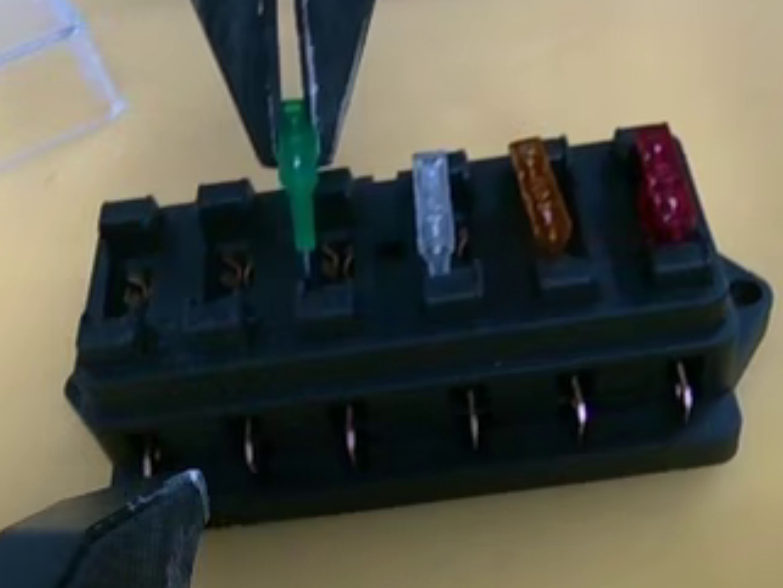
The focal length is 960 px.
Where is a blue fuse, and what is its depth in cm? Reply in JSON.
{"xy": [432, 193], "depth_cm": 13.9}
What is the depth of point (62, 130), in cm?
20.6
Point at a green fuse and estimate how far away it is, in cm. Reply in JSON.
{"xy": [298, 140], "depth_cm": 14.2}
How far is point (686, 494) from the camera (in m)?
0.143
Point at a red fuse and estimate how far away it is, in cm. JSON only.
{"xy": [530, 159], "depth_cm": 14.3}
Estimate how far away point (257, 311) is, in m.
0.139
